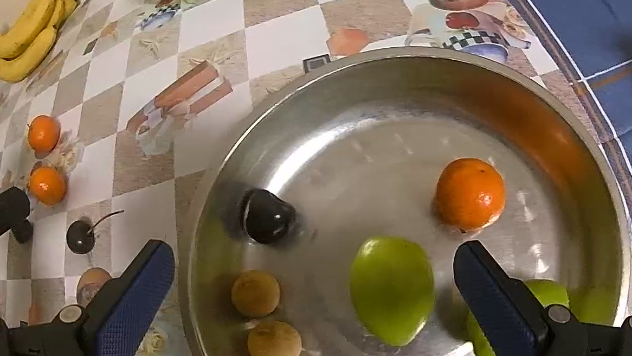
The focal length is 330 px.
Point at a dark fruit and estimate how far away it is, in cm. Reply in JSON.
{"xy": [266, 223], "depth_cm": 17.4}
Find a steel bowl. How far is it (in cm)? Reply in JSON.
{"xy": [574, 126], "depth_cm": 13.8}
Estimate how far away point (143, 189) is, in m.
0.228
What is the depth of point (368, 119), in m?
0.200
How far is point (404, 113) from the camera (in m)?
0.196
